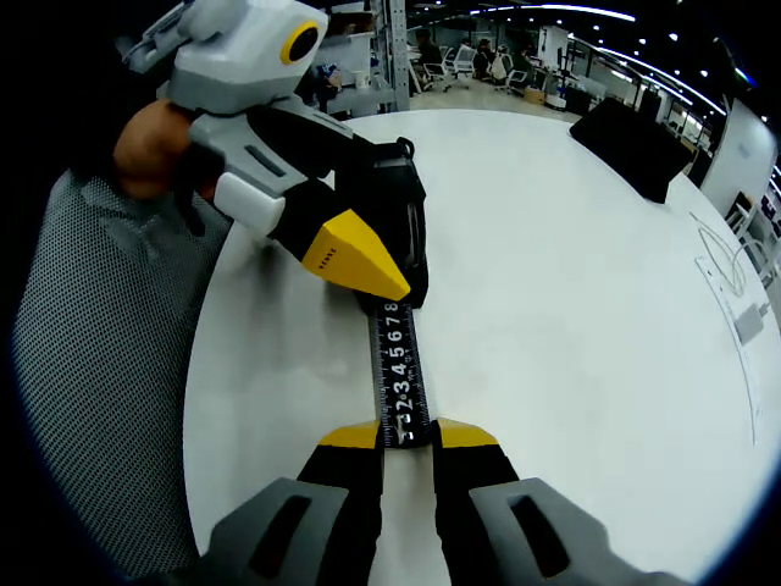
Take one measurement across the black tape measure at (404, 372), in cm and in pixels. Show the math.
True size ≈ 2.4 cm
Edges: (374, 378), (421, 370)
Size in pixels = √((421 − 374)² + (378 − 370)²) = 48 px
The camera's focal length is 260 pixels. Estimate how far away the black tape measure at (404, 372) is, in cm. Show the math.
Depth = focal length × true size ÷ size in pixels = 260 × 2.4 ÷ 48 = 13.0 cm
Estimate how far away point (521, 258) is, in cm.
18.1
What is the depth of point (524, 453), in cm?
10.9
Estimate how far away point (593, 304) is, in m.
0.154
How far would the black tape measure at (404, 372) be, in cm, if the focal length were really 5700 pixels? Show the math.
Depth = focal length × true size ÷ size in pixels = 5700 × 2.4 ÷ 48 = 285.0 cm
